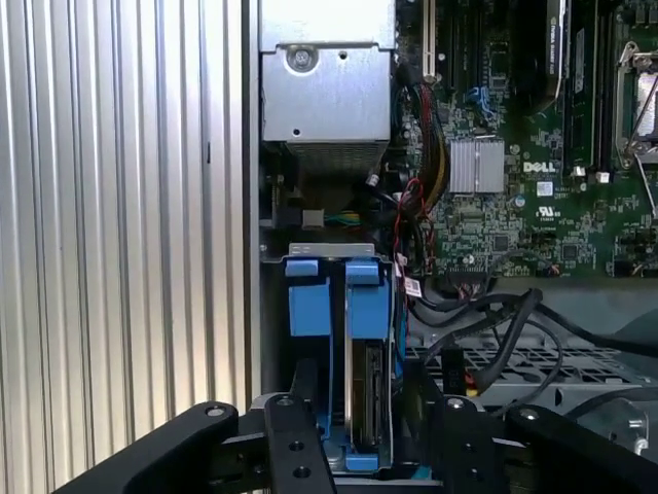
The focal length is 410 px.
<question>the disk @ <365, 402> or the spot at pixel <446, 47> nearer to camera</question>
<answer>The disk @ <365, 402> is closer to the camera.</answer>
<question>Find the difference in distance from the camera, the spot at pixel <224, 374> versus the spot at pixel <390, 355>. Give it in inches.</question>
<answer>Roughly 6.1 inches farther from the camera.</answer>
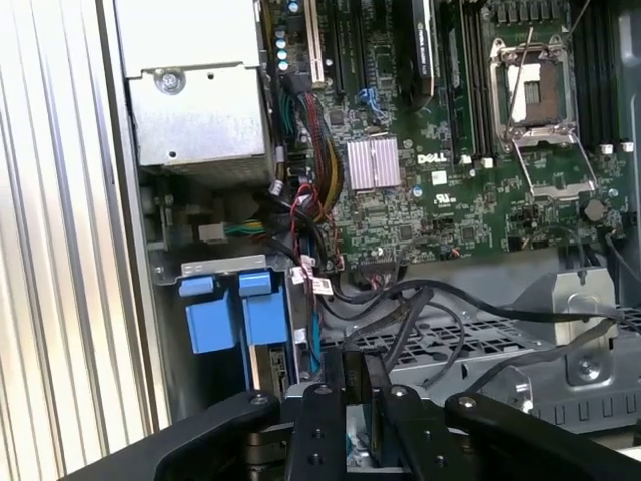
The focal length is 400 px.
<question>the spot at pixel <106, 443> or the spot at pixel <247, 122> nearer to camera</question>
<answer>The spot at pixel <247, 122> is closer to the camera.</answer>
